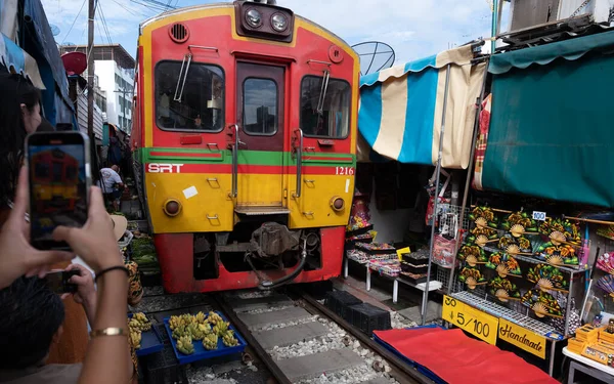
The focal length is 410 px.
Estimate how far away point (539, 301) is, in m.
3.904
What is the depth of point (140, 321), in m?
3.776
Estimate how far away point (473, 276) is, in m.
4.598
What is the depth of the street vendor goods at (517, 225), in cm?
415.2
